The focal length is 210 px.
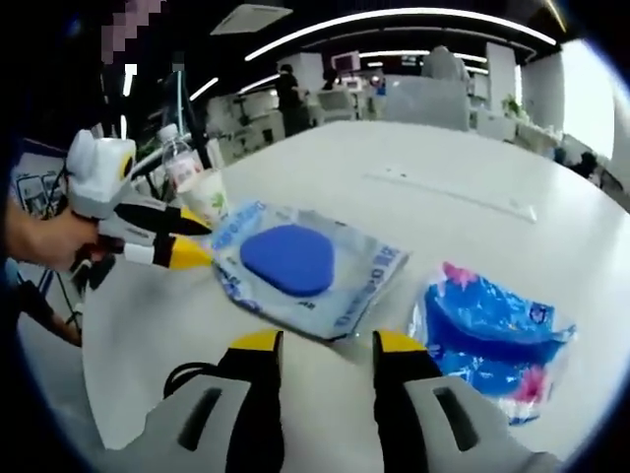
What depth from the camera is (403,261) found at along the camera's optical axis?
0.538 feet

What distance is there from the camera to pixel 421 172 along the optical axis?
0.331 m

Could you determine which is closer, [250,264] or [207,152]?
[250,264]

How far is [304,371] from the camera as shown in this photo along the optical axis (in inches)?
4.88

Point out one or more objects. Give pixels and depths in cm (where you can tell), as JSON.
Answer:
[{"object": "long white strip", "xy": [453, 192], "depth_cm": 26.8}, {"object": "crumpled blue bag", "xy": [496, 339]}, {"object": "coiled black cable", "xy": [170, 385]}]

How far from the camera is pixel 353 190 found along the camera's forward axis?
1.012 feet

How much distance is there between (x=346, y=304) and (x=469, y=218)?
0.195m

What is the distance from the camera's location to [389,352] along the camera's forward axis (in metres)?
0.082

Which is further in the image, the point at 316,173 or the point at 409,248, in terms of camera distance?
the point at 316,173

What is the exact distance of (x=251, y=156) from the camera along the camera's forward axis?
60.7cm

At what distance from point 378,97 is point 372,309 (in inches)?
207.43

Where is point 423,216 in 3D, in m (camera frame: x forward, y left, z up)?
(0.235, -0.121, 0.029)

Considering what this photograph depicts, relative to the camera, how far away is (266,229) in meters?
0.240

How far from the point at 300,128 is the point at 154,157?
3289 mm

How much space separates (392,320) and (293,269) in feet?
0.311

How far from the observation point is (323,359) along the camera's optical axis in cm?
13.0

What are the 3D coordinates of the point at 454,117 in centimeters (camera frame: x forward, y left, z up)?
(76.5, -64.9, 61.4)

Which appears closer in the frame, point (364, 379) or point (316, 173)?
point (364, 379)
